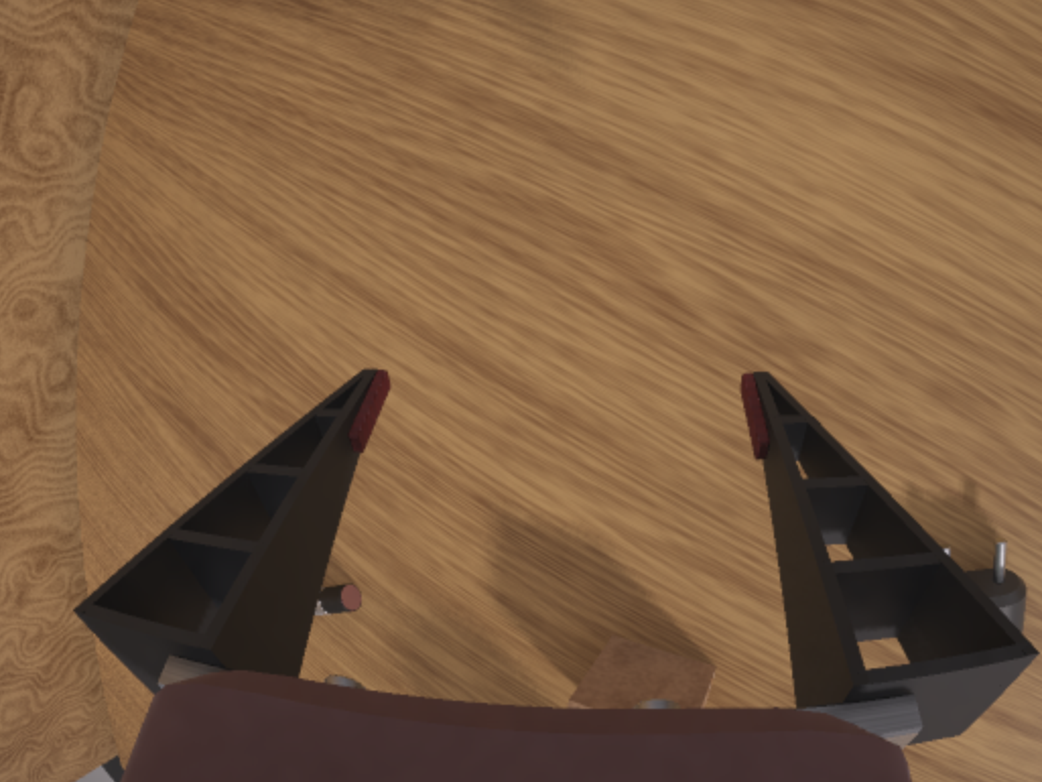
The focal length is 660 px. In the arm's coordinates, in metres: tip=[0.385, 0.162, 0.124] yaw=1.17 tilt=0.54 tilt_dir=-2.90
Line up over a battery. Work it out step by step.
Battery: at (338, 600)
Spot straight below the gripper: (664, 324)
Gap right in the image ≈ -0.155 m
Gap up in the image ≈ -0.143 m
Image right, in the arm's axes = (cos(yaw), sin(yaw)) = (cos(1.17), sin(1.17)) = (0.390, 0.921)
Image up, in the arm's axes = (-sin(yaw), cos(yaw)) = (-0.921, 0.390)
Move = gap right × image right + gap up × image up = -0.155 × (0.390, 0.921) + (-0.143) × (-0.921, 0.390) = (0.071, -0.199) m
Goal = tip + move = (0.385, 0.162) + (0.071, -0.199) = (0.456, -0.037) m
Distance to move = √(0.071² + (-0.199)²) = 0.211 m
Already lined up (within 0.02 m)? 0.211 ≥ 0.02, so no
